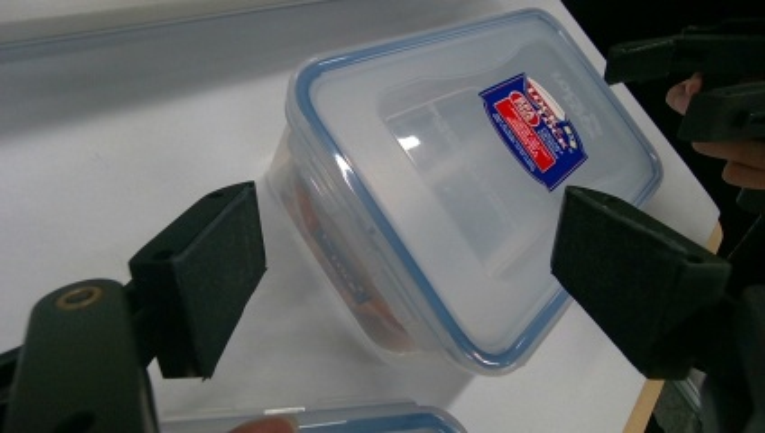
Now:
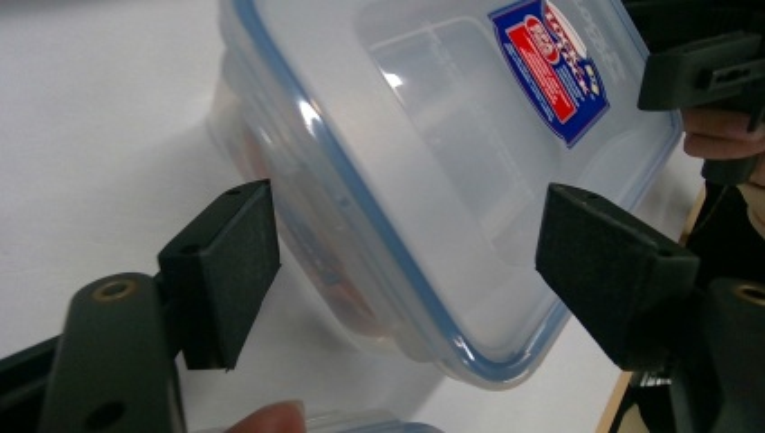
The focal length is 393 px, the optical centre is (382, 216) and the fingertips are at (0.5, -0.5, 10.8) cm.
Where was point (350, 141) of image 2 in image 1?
[375, 188]
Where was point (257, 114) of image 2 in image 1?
[310, 171]
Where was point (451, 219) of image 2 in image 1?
[452, 244]
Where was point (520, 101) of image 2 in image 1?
[506, 157]
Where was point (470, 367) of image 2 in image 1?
[469, 357]
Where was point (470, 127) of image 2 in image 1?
[465, 177]
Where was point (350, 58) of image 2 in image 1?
[374, 130]
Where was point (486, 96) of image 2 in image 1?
[477, 154]
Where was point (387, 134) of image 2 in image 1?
[401, 183]
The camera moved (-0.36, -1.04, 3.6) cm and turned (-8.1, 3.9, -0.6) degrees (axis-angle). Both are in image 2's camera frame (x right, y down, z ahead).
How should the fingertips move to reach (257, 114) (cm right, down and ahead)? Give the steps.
Same point in image 1: (310, 171)
Lens distortion: small
With the camera's turn undone = (310, 171) rotated by (8.1, -3.9, 0.6) degrees = (280, 111)
Shift in x = 280 - 257 = 23 px
Pixels from centre = 280 - 382 = -102 px
Depth = (focal length * move right - pixels from centre * move ahead) / shift = (393 * (-0.36) - (-102) * 3.6) / 23 = (-141.48 - (-367.2)) / 23 = 225.72 / 23 = 9.8 cm
Right of the camera = (x - centre x) * depth / focal length = (257 - 382) * 9.8 / 393 = -3.1 cm
Down from the camera = (y - centre y) * depth / focal length = (114 - 216) * 9.8 / 393 = -2.5 cm
Offset = (right, down, depth) - fingertips = (-3.1, -2.5, 9.8) - (0.5, -0.5, 10.8) = (-3.6, -2.0, -1.0) cm
If I closed now, would that point be between the fingertips? no
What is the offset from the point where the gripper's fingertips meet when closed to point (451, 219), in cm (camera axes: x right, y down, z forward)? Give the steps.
Same point in image 1: (452, 244)
Lens distortion: small
With the camera's turn undone = (452, 244) rotated by (8.1, -3.9, 0.6) degrees = (425, 189)
Shift in y = 189 - 219 = -30 px
Pixels from centre = 189 - 216 = -27 px
Depth = (focal length * move down - pixels from centre * move ahead) / shift = (393 * (-1.04) - (-27) * 3.6) / (-30) = (-408.72 - (-97.2)) / (-30) = -311.52 / (-30) = 10.4 cm
Right of the camera = (x - centre x) * depth / focal length = (451 - 382) * 10.4 / 393 = 1.8 cm
Down from the camera = (y - centre y) * depth / focal length = (219 - 216) * 10.4 / 393 = 0.1 cm
Offset = (right, down, depth) - fingertips = (1.8, 0.1, 10.4) - (0.5, -0.5, 10.8) = (1.3, 0.6, -0.4) cm
If I closed now, would that point be between the fingertips? yes
